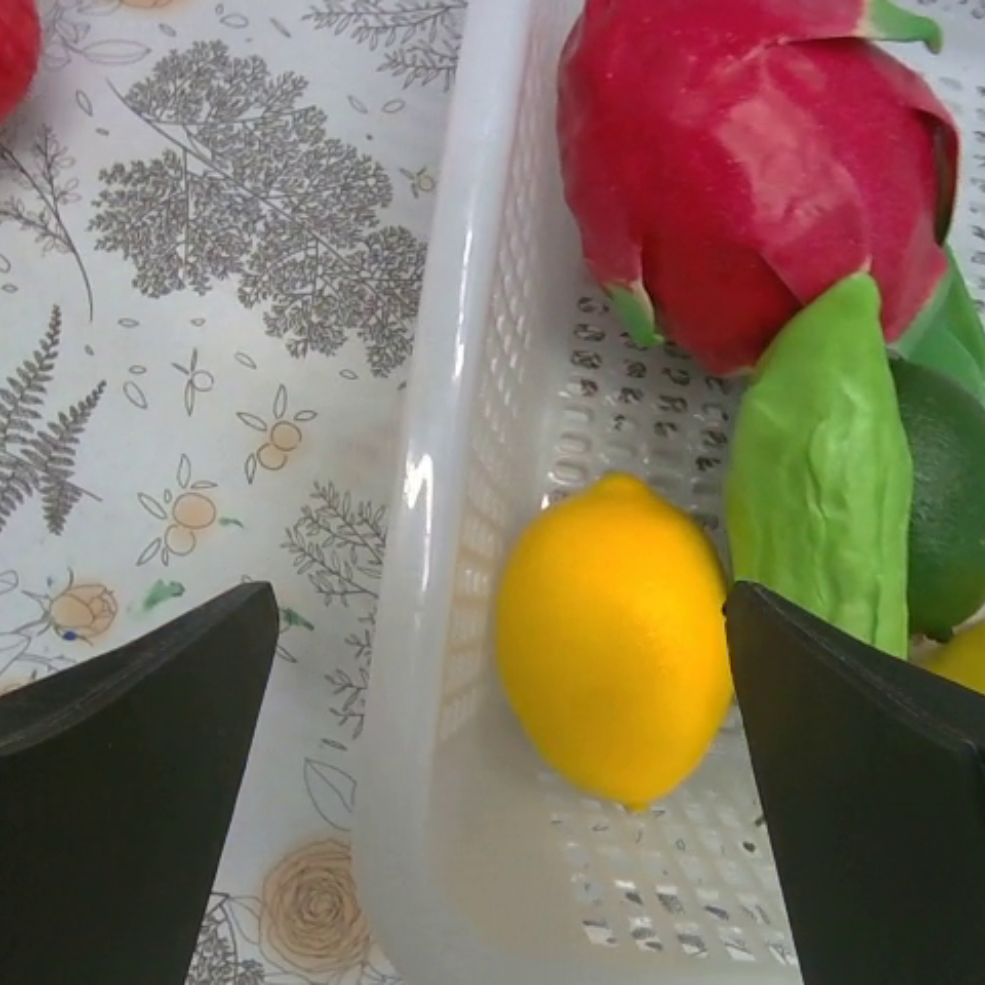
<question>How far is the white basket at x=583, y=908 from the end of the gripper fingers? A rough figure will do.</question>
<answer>85 mm.</answer>
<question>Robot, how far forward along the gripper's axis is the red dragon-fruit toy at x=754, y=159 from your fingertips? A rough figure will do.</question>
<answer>101 mm.</answer>
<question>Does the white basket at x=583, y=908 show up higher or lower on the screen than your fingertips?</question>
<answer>Lower.</answer>
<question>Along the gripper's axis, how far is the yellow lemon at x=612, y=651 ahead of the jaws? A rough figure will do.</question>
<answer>20 mm.</answer>
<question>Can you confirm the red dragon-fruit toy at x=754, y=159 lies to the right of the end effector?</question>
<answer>Yes.</answer>
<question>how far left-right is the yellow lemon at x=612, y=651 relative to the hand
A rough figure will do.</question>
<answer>Right: 28 mm.</answer>
